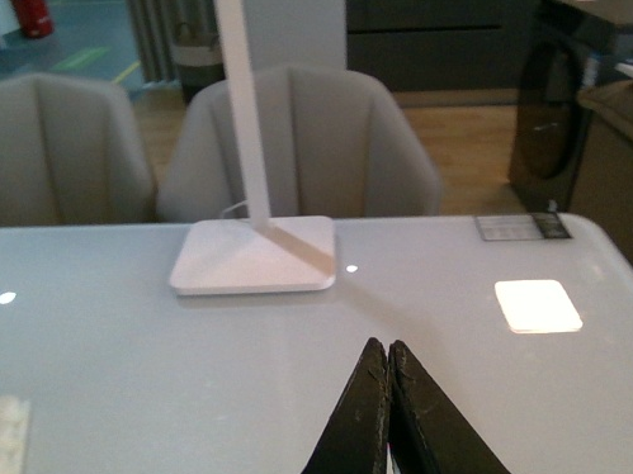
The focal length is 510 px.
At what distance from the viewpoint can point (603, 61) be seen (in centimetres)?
159.7

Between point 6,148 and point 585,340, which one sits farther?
point 6,148

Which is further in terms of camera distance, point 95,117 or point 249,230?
point 95,117

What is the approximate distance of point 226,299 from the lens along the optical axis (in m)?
0.681

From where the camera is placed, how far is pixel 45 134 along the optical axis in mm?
958

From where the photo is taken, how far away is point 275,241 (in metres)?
0.761

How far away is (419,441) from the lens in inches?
2.84

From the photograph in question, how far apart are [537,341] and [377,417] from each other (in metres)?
0.577

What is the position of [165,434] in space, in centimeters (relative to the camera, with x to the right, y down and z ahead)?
(-14.9, 19.6, 50.5)

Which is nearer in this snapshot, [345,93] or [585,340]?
[585,340]

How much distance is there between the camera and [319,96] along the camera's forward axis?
3.079 feet

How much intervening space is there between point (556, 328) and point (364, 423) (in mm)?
604

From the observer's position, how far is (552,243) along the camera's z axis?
2.455ft

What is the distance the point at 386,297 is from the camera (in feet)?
2.183

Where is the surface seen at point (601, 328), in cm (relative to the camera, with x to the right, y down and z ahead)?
(35.0, 11.3, 59.6)

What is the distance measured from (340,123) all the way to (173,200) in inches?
13.07

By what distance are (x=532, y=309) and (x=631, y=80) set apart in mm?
1316

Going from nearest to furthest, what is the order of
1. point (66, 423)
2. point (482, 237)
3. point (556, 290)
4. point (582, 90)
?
point (66, 423)
point (556, 290)
point (482, 237)
point (582, 90)

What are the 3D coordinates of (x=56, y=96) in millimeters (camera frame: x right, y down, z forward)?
(-472, -255, 943)

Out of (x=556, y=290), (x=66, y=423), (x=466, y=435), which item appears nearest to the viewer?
(x=466, y=435)

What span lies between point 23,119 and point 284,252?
1.925ft

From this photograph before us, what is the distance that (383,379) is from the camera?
8.5 cm

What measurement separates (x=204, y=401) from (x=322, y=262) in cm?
25.5
